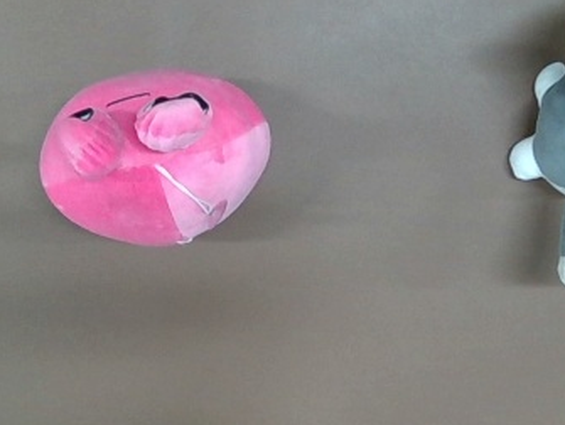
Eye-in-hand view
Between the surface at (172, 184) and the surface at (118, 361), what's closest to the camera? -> the surface at (172, 184)
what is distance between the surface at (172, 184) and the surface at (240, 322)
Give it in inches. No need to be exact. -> 8 in
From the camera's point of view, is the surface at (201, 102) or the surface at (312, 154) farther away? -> the surface at (312, 154)
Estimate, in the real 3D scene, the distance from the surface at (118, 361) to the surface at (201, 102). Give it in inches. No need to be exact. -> 13 in
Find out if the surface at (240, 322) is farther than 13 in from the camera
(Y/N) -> Y
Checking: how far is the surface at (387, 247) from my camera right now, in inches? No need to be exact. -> 25 in
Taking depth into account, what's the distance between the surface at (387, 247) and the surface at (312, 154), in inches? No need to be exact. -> 5 in
